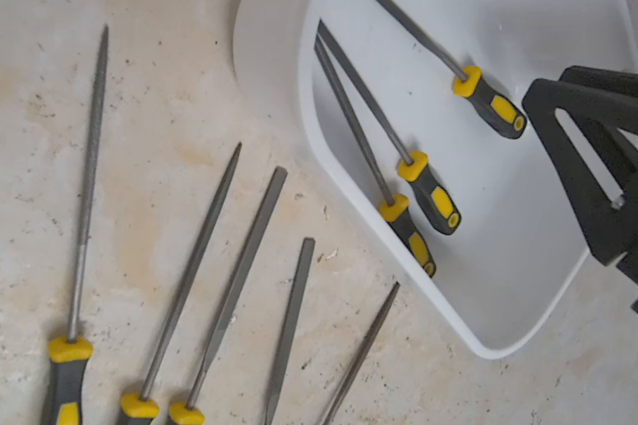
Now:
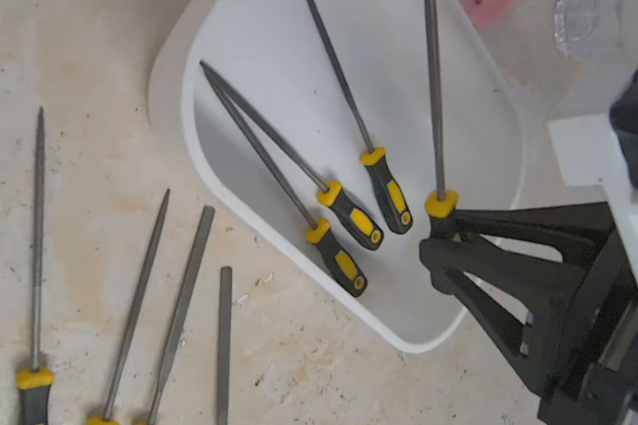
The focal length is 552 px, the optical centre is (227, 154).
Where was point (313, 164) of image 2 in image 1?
[399, 131]
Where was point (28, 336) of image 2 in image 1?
[66, 300]
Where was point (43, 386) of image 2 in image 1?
[80, 361]
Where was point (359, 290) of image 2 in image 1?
[430, 276]
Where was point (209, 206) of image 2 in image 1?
[281, 168]
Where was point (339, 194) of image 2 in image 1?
[424, 168]
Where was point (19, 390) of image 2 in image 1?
[51, 362]
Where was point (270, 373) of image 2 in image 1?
[318, 356]
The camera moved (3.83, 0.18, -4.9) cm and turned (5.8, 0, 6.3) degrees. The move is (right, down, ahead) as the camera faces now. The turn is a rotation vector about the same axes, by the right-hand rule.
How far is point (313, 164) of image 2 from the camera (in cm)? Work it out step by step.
Same point in image 1: (399, 131)
Lens distortion: small
Corrected for the turn = (399, 131) rotated by (-5.8, 0, -6.3) degrees = (398, 168)
Shift in x = 398 - 313 = 85 px
Pixels from centre = 398 - 227 = 171 px
Depth = (focal length * move right - pixels from centre * move ahead) / shift = (552 * 3.83 - 171 * (-4.9)) / 85 = (2114.16 - (-837.9)) / 85 = 2952.06 / 85 = 34.7 cm
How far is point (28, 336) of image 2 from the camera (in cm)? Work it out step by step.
Same point in image 1: (66, 300)
Lens distortion: small, but non-square pixels can throw off triangulation
Estimated depth ≈ 26.4 cm
